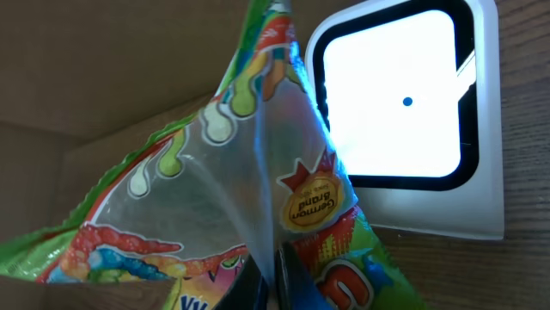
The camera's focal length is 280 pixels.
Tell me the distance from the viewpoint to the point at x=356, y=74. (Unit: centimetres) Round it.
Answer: 15 centimetres.
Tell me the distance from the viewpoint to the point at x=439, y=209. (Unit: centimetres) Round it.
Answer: 13 centimetres.
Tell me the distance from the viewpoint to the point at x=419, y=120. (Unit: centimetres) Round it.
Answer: 13 centimetres.
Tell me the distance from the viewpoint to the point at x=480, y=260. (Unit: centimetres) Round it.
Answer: 16 centimetres.
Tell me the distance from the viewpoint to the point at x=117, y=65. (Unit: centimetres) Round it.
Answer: 33 centimetres.
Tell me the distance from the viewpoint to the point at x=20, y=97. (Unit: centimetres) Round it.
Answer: 43 centimetres.
